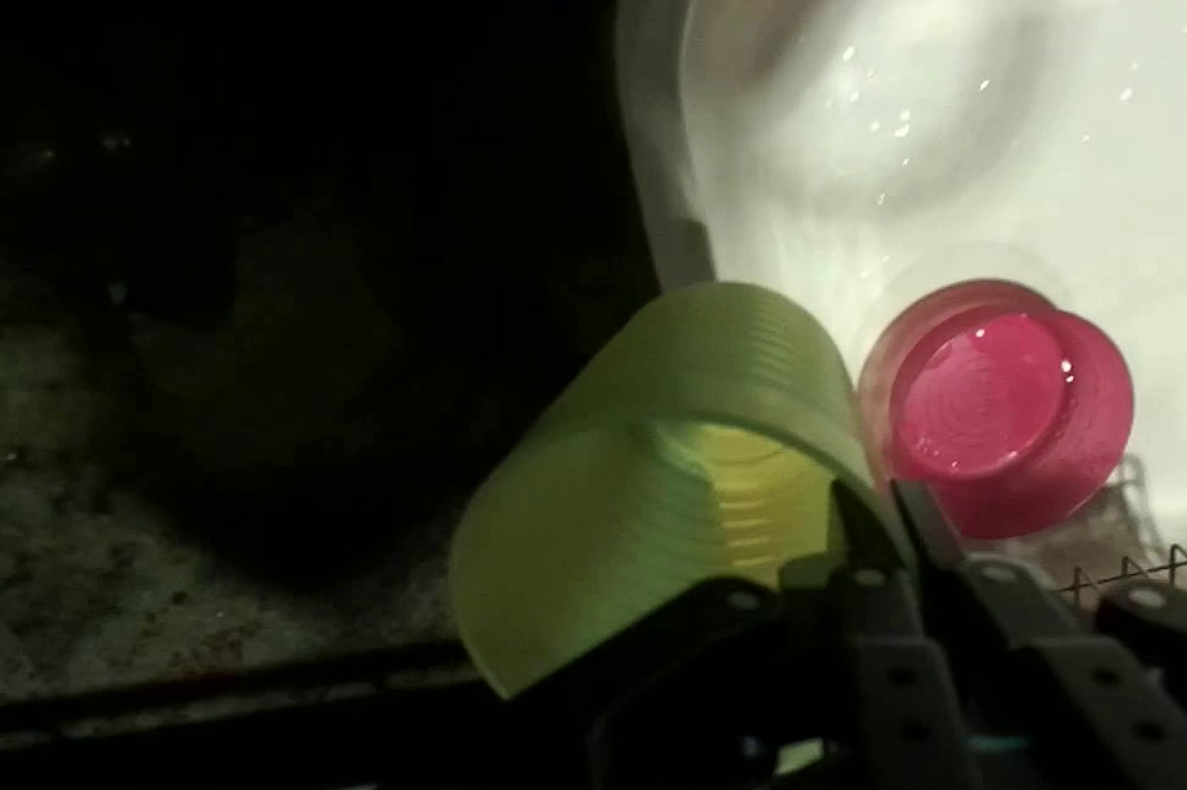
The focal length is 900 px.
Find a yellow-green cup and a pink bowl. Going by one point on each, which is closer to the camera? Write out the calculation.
Yellow-green cup: pixel (664, 461), depth: about 22.4 cm
Pink bowl: pixel (992, 378), depth: about 46.0 cm
Comparison: 22.4 < 46.0
Closer: yellow-green cup
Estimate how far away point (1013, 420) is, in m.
0.474
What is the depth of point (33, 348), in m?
0.207
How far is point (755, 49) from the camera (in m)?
0.371
